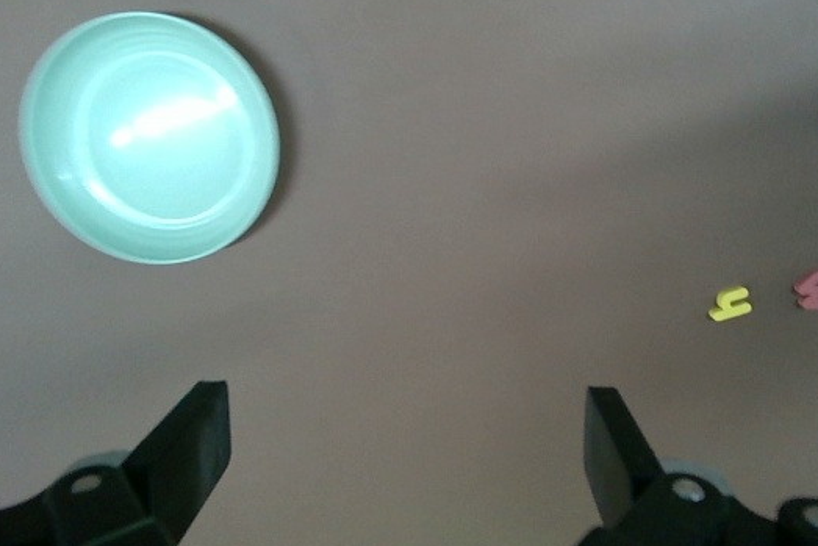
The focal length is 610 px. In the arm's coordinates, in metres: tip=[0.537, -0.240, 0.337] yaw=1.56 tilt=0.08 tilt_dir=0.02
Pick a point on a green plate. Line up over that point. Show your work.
Green plate: pixel (147, 138)
Going straight down, the gripper lands at: (432, 191)
Error right in the picture ~ -0.232 m
Error up in the picture ~ 0.050 m
Picture right, in the arm's axes = (cos(yaw), sin(yaw)) = (cos(1.56), sin(1.56)) = (0.011, 1.000)
Picture up, in the arm's axes = (-sin(yaw), cos(yaw)) = (-1.000, 0.011)
Move = error right * picture right + error up * picture up = -0.232 * (0.011, 1.000) + 0.050 * (-1.000, 0.011) = (-0.053, -0.231) m
Goal = tip + move = (0.537, -0.240) + (-0.053, -0.231) = (0.484, -0.471) m
Length of the move = sqrt((-0.053)**2 + (-0.231)**2) = 0.237 m
Already lined up (within 0.02 m)? 0.237 >= 0.02, so no
